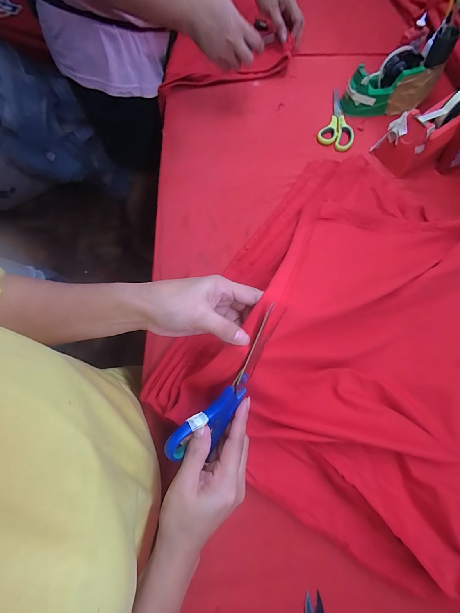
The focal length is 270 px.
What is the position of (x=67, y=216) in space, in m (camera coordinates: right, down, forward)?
(-0.957, -0.528, 1.580)

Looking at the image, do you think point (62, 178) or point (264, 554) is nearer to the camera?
point (264, 554)

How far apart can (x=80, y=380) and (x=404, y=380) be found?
377 millimetres

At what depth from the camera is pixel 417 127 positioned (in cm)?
47.0

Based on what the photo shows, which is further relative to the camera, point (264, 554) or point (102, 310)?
point (264, 554)

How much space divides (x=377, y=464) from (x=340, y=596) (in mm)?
154

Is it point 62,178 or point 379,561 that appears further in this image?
point 62,178

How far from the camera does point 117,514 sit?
20.6 centimetres

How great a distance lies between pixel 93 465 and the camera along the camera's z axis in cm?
20.9

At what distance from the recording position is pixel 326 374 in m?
0.352

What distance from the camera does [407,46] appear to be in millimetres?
524

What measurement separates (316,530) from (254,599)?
0.104 m

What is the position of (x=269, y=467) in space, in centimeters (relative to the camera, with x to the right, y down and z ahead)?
(4.9, 19.9, 33.1)

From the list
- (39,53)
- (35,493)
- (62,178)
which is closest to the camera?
(35,493)

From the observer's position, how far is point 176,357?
383 mm

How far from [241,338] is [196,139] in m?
0.471

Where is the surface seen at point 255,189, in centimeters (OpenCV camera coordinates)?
(4.8, -22.4, 51.4)

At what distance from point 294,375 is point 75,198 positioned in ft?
5.368

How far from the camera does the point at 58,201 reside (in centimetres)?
149.7

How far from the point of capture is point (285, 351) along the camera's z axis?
0.291m

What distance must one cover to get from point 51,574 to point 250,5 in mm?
1249

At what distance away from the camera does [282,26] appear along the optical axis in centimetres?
61.3

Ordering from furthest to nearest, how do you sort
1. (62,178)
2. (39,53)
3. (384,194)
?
1. (62,178)
2. (39,53)
3. (384,194)
